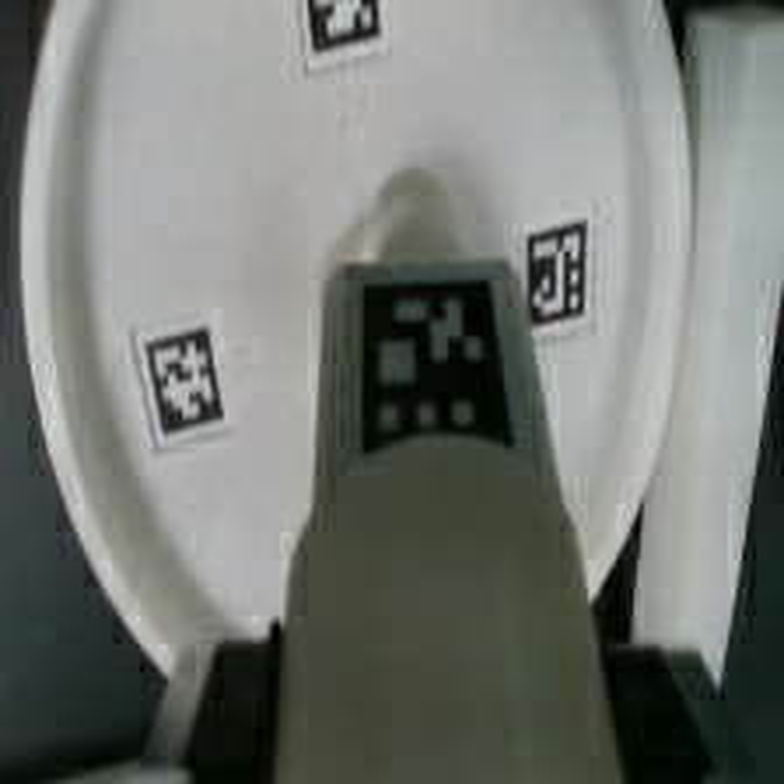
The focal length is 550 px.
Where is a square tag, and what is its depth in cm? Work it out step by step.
Pixel: (180, 362)
Edge pixels: (143, 389), (222, 373)
Span in pixels = sqrt((222 - 143)^2 + (389 - 373)^2) = 81 px
True span: about 2.5 cm
Depth = focal length * true span / span in pixels = 550 * 2.5 / 81 = 17.0 cm
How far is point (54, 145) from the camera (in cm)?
14.9
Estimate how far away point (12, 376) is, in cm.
17.6
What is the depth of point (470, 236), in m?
0.18
